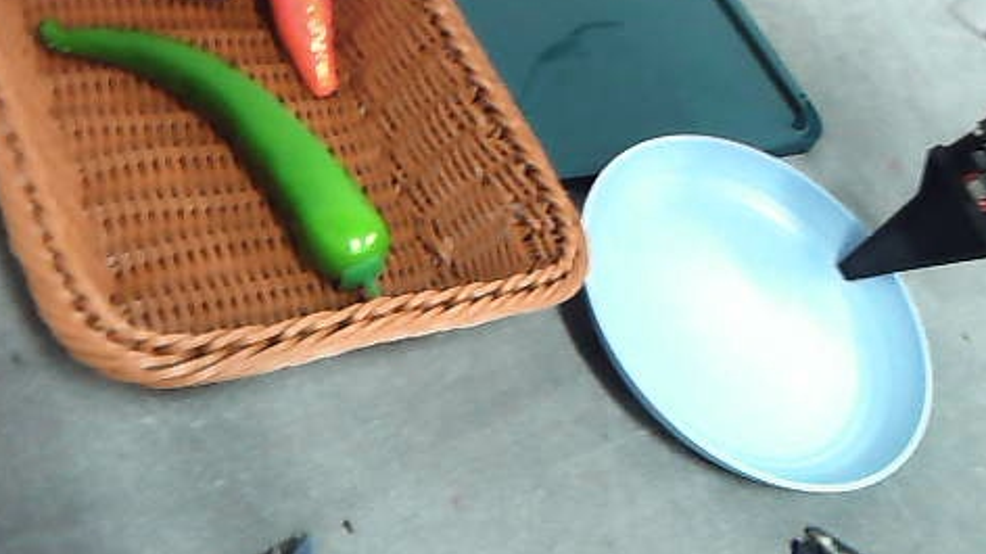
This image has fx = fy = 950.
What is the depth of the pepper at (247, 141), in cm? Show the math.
True span ≈ 14.6 cm
Edge pixels: (109, 28), (388, 258)
Apparent span = √((388 - 109)² + (258 - 28)²) = 362 px
Depth = focal length · true span / apparent span = 950 · 14.6 / 362 = 38.3 cm
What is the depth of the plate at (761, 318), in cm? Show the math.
True span ≈ 20.0 cm
Edge pixels: (630, 149), (873, 484)
Apparent span = √((873 - 630)² + (484 - 149)²) = 414 px
Depth = focal length · true span / apparent span = 950 · 20.0 / 414 = 45.9 cm
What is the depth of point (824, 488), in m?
0.427
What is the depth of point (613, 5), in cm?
57.0
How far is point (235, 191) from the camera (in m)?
0.379
